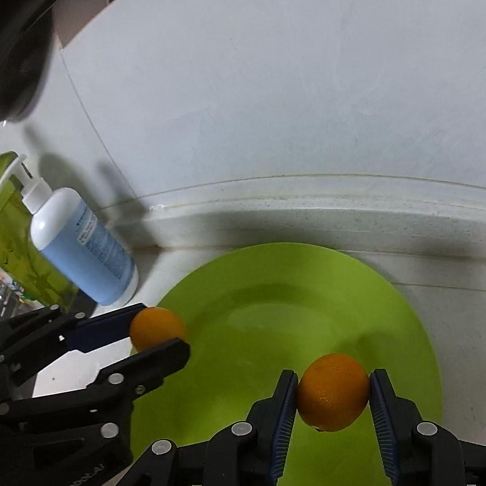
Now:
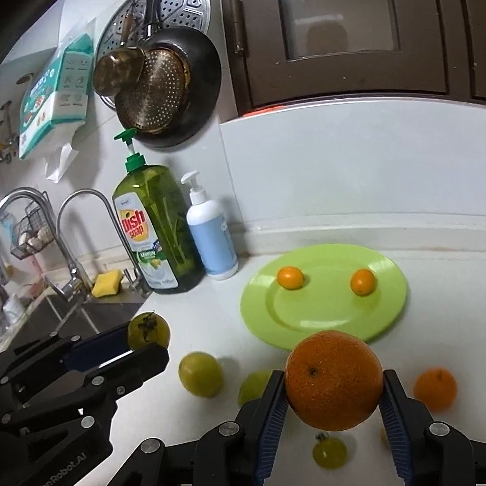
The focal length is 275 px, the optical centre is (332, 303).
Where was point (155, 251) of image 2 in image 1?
[20, 291]
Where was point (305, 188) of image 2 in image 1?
[223, 124]
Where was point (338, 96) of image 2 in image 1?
out of view
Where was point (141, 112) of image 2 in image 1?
out of view
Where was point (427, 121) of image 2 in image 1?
out of view
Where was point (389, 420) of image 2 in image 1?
on the gripper
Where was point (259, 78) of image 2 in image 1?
out of view
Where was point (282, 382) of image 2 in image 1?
on the gripper
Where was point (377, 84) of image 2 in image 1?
out of view
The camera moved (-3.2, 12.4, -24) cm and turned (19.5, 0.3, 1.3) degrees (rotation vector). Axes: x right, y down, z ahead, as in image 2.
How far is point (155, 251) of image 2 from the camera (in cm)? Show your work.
Match in image 1: (20, 291)
Lens distortion: too large to triangulate
Depth by eye ≈ 36.9 cm
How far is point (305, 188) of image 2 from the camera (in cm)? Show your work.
Match in image 1: (223, 124)
Lens distortion: too large to triangulate
Depth by eye ≈ 41.7 cm
